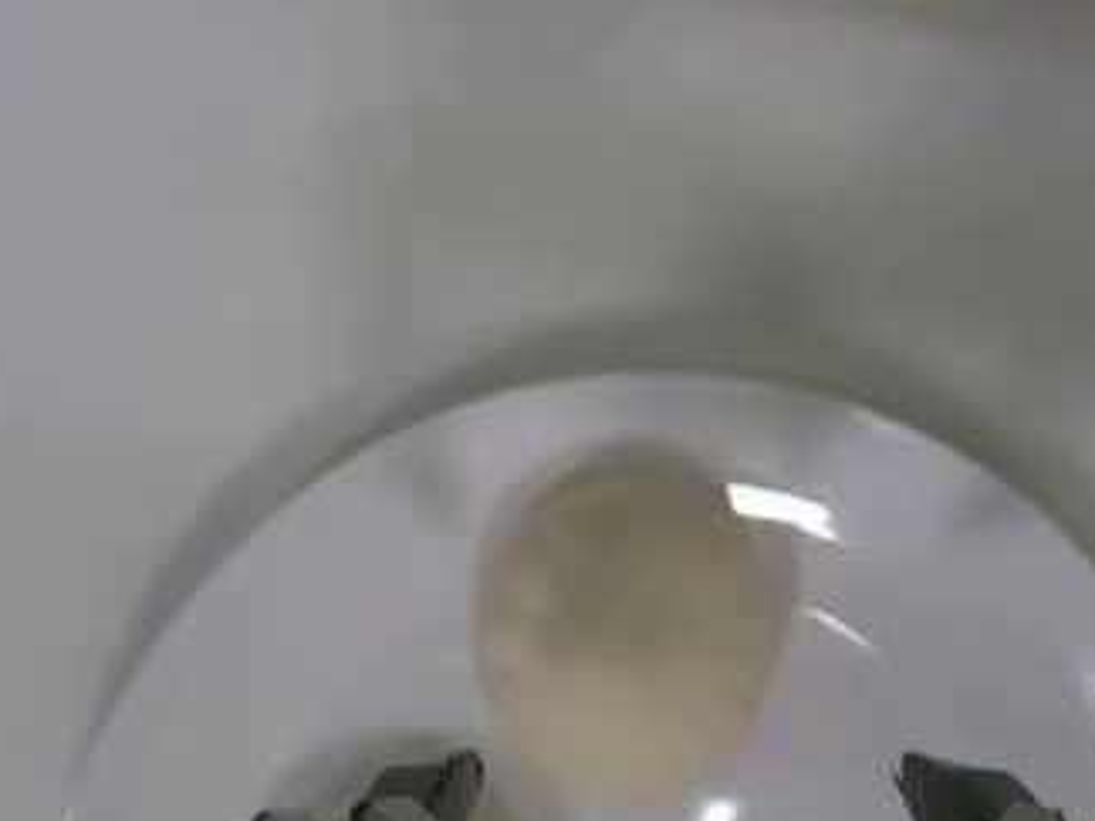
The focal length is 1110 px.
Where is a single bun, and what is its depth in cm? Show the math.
Pixel: (637, 619)
Endpoints: (551, 785), (696, 461)
Size in pixels = √((696 − 551)² + (785 − 461)²) = 355 px
Real size ≈ 9.7 cm
Distance from the camera = focal length × real size ÷ size in pixels = 1110 × 9.7 ÷ 355 = 30.3 cm
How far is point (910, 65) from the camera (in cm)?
32.2
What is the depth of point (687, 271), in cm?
31.5
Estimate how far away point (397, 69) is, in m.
0.311
